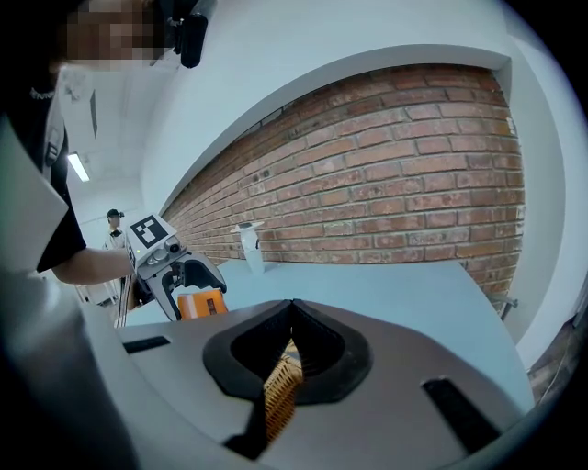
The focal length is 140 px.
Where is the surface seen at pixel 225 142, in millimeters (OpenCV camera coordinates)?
(-343, -456, 578)

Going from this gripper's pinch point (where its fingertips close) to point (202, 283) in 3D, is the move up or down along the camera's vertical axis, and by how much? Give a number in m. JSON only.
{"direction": "down", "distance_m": 0.052}

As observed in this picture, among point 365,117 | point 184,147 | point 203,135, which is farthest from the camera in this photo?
point 184,147

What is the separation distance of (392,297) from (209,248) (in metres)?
1.280

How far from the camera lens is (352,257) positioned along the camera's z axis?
510 mm

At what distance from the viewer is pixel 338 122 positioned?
0.392 metres

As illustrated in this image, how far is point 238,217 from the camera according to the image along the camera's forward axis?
2.561 feet

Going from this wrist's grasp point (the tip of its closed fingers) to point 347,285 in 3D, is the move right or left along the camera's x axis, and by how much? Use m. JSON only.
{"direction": "right", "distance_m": 0.175}

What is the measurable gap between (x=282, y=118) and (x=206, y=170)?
0.675 metres

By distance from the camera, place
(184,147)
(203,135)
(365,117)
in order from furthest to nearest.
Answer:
1. (184,147)
2. (203,135)
3. (365,117)

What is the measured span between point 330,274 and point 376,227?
23.5 centimetres

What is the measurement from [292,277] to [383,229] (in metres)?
0.380

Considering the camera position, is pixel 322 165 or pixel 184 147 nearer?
pixel 322 165

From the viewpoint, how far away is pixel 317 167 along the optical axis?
0.481 m

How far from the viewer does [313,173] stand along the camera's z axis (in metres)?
0.494

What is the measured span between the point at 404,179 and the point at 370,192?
0.386 feet

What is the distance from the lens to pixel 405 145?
1.038 feet

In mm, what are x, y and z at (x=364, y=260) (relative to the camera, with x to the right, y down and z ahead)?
(264, 99, 489)

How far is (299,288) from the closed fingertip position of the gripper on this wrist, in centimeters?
37.6

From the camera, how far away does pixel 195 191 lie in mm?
992

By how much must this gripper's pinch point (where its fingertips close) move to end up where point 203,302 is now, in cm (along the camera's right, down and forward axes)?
(-13.0, 5.0, 6.9)

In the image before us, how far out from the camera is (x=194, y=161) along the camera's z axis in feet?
2.163

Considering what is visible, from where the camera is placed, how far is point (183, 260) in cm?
21.5

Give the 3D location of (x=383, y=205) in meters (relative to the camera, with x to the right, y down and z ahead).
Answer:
(0.293, -0.095, 0.407)

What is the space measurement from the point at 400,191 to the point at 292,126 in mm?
464

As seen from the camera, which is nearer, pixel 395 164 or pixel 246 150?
pixel 395 164

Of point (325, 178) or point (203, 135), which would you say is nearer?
point (325, 178)
